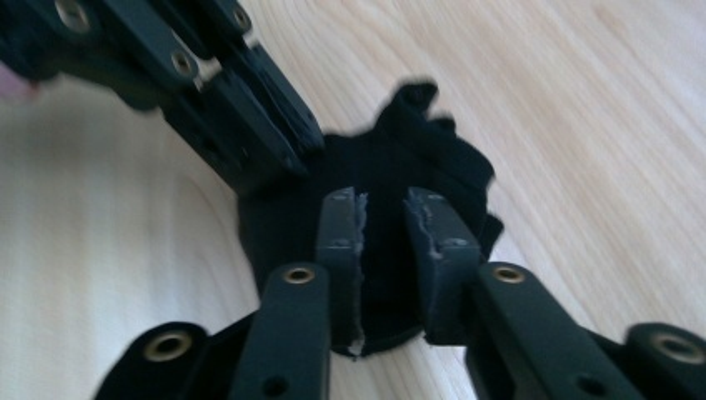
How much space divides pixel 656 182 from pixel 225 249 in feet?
0.578

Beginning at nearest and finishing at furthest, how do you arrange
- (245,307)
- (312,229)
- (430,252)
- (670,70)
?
(430,252) < (312,229) < (245,307) < (670,70)

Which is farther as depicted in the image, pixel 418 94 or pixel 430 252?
pixel 418 94

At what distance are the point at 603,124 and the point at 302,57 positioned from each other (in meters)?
0.146

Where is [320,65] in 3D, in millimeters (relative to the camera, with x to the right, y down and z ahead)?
(-16, -69, 185)

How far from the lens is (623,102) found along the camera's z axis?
161mm

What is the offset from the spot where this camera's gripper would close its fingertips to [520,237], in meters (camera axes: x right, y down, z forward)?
(0.056, 0.006, 0.027)

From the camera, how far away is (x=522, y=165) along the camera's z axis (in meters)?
0.152

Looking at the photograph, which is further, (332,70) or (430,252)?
(332,70)

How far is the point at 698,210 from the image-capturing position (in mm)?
138

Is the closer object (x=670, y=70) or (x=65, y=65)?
(x=65, y=65)

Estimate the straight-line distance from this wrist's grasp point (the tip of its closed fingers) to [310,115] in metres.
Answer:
0.041

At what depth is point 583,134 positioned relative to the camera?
0.156 m

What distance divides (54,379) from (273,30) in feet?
0.609

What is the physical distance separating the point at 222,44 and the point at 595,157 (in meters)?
0.152

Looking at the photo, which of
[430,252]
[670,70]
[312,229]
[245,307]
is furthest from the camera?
[670,70]

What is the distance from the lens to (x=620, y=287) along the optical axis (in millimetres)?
129

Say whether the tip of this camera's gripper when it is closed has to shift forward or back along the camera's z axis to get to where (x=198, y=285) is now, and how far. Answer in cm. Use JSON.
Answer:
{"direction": "forward", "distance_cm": 3.0}

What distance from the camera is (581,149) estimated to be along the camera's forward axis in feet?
0.501

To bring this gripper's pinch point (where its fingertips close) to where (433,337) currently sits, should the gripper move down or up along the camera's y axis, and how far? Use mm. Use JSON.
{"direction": "down", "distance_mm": 21}

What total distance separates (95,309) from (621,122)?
0.233m

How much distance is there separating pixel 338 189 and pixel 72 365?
0.411ft

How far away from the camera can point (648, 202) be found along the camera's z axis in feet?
0.462

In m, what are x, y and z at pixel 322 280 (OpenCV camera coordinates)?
(-0.006, 0.015, 0.069)

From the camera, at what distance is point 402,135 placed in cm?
10.3

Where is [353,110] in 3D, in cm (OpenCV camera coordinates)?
(0.1, -4.3, 17.1)

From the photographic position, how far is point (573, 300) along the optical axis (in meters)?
0.128
